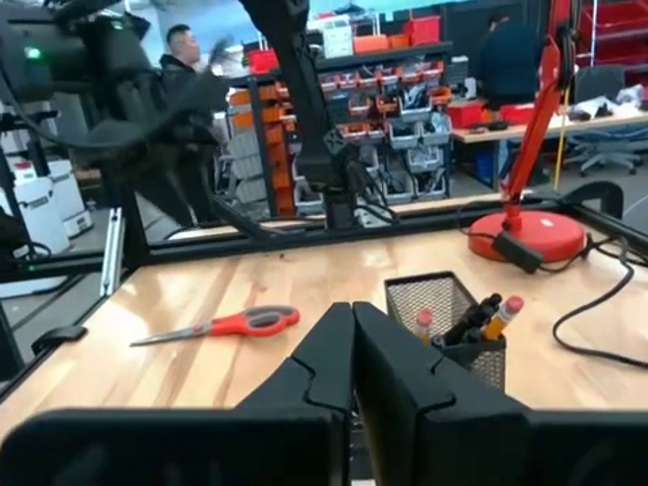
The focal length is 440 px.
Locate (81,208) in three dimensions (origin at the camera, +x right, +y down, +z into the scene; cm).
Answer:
(-213.2, -30.2, 373.2)

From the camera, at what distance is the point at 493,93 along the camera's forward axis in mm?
3322

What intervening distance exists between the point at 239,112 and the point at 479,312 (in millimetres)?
2682

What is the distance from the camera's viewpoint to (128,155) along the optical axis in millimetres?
361

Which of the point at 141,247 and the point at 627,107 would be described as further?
the point at 627,107

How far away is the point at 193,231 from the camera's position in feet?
2.851

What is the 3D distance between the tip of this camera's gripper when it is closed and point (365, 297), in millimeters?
445

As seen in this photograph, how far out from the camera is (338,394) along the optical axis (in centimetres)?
6.2

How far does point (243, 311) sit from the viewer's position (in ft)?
1.747

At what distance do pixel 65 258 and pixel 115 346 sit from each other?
0.371m

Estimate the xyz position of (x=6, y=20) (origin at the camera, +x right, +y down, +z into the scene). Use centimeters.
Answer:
(-25.1, -17.5, 33.2)

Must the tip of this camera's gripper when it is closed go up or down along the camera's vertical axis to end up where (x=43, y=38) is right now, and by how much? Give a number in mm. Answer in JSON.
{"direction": "up", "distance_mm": 190}

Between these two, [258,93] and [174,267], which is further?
[258,93]

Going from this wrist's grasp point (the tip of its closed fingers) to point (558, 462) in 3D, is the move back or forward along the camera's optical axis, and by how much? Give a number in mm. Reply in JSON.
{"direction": "back", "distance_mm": 74}

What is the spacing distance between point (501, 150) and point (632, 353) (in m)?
2.427

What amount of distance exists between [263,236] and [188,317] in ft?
0.794

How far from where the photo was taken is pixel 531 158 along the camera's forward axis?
0.539m

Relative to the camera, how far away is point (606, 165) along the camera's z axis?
391.4cm

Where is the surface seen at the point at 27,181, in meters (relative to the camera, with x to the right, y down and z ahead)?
(-2.028, -0.420, 2.881)

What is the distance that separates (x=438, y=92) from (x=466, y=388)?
2434 millimetres

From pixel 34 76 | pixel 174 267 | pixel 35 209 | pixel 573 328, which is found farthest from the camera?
pixel 35 209

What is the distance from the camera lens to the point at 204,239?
78.7cm

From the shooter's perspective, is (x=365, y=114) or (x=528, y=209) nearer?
(x=528, y=209)

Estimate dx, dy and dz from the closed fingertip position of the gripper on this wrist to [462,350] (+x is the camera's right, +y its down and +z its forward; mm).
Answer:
(73, 43, 144)

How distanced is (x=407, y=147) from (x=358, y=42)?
611 mm

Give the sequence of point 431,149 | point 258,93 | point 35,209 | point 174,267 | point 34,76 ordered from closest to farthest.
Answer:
point 34,76, point 174,267, point 431,149, point 258,93, point 35,209

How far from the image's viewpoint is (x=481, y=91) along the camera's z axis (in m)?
3.408
